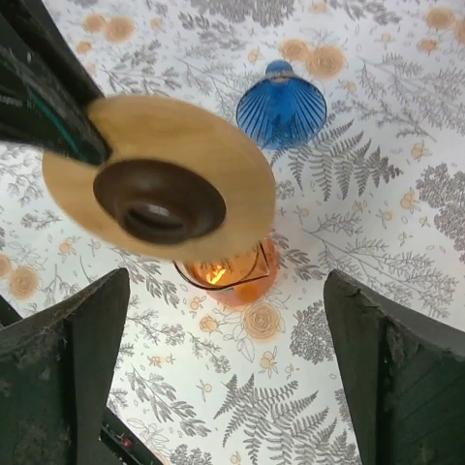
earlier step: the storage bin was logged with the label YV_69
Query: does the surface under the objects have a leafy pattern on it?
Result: yes, it does
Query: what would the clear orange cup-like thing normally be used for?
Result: holding something, like a drink or candle
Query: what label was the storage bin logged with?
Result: YV_69
Query: What is the distance that the fingertips are from the wooden disc at <203, 154> in inches? Leave out the unit.
Result: 2.2
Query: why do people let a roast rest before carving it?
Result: resting helps the meat hold on to its juices when it's cut.
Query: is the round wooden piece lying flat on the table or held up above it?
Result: held up above it
